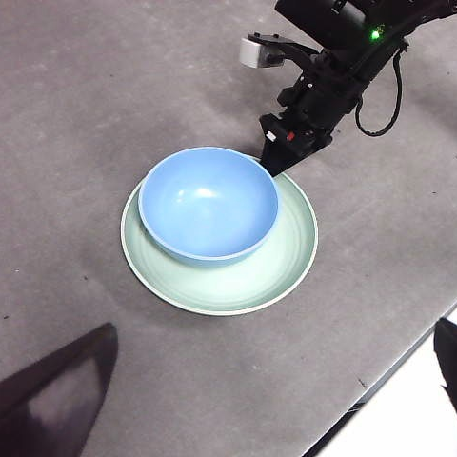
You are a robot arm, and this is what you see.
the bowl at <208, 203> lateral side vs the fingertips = left
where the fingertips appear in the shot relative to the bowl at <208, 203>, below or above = below
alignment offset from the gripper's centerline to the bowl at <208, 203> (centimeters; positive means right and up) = [-8, -7]
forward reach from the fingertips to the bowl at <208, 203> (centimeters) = 36
